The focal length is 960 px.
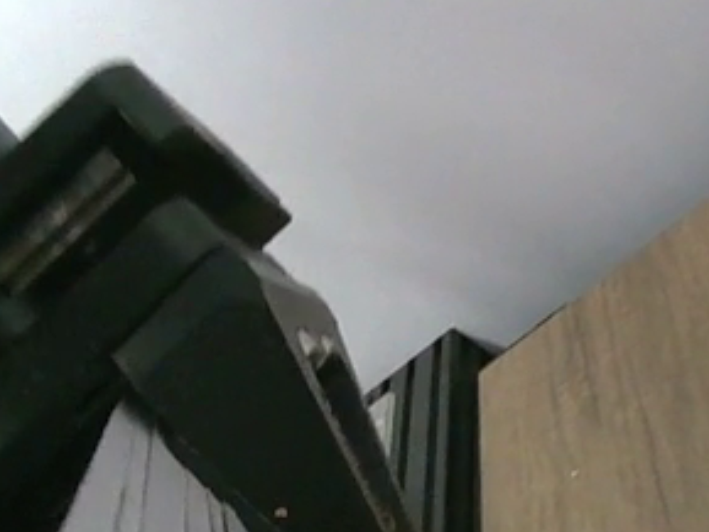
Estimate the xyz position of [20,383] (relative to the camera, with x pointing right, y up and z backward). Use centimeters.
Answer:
(-4.0, -1.4, -12.1)

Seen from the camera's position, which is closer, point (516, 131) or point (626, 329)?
point (626, 329)

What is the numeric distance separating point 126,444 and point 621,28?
499 millimetres

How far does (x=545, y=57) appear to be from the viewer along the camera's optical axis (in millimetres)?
568

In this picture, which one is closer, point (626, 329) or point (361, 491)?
point (361, 491)

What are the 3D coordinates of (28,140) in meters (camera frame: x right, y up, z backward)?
(-0.040, 0.015, -0.124)

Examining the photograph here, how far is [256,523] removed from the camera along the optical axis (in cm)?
12.3

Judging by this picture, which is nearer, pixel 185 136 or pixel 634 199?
pixel 185 136

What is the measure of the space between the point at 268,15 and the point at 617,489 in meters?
0.332

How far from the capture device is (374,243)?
0.668 meters

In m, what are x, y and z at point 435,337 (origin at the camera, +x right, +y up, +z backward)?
(0.062, -0.053, -0.713)

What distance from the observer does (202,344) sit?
11.9cm

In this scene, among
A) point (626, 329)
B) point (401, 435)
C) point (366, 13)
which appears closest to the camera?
point (626, 329)

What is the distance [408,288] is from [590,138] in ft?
0.564

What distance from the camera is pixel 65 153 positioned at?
124 millimetres

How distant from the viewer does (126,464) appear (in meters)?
0.113

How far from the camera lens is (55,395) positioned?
0.120 m

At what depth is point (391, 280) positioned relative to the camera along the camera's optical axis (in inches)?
26.98

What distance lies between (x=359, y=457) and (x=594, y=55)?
0.459 m

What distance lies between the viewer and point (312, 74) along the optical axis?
594 millimetres

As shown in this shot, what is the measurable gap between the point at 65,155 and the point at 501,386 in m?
0.496

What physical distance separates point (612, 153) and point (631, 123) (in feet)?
0.078

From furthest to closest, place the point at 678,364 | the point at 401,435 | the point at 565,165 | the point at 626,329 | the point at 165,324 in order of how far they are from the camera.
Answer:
the point at 401,435
the point at 565,165
the point at 626,329
the point at 678,364
the point at 165,324
